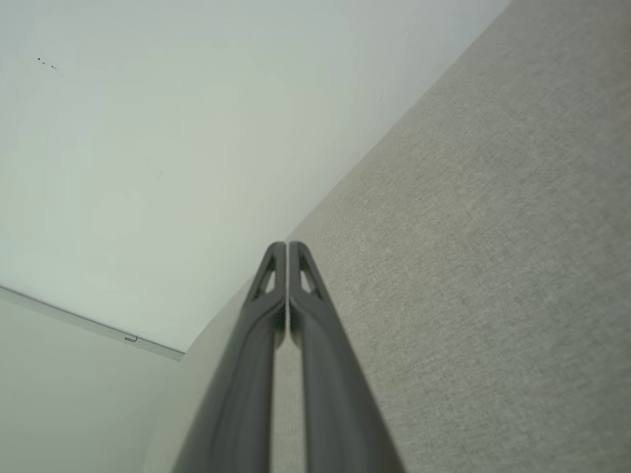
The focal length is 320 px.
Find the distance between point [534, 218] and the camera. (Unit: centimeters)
20.0 cm

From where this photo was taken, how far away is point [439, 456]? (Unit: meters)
0.181 m

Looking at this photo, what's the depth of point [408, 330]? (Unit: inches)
9.1 in

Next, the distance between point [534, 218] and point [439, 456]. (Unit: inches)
5.7 in

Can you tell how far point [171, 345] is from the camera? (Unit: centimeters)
106.3 cm

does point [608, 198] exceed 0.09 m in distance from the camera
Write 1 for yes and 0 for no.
1

